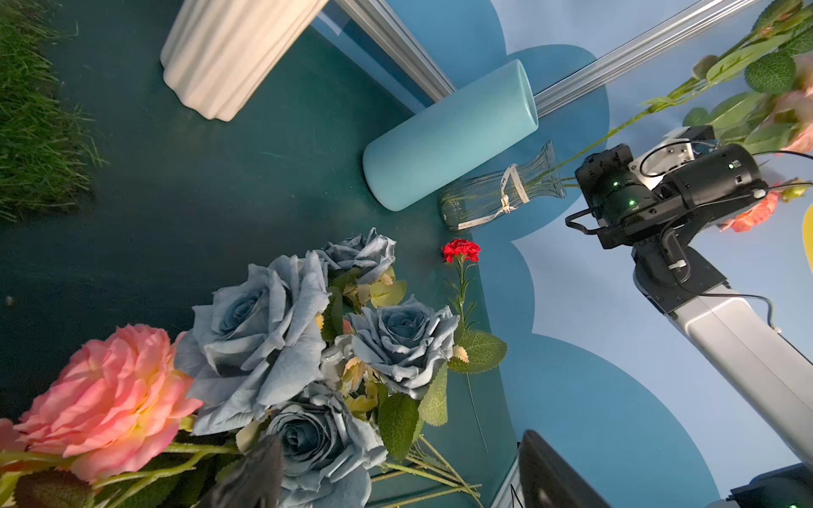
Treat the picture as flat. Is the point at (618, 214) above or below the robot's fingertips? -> above
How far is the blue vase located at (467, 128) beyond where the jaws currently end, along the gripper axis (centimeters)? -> around 28.0 cm
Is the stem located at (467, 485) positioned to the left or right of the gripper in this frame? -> right
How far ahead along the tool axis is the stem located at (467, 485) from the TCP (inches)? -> around 7.4 in
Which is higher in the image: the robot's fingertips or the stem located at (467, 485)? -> the robot's fingertips
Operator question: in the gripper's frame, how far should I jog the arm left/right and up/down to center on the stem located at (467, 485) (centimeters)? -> 10.1 cm right, 37.6 cm down
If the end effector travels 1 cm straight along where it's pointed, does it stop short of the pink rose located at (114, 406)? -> yes
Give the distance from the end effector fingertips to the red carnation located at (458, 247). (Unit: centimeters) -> around 43.4 cm
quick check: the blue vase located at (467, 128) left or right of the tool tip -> right
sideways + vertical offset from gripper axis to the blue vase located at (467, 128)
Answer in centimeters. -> 7.2 cm right, 8.2 cm up
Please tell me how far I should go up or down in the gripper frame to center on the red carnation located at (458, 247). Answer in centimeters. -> 10.1 cm down
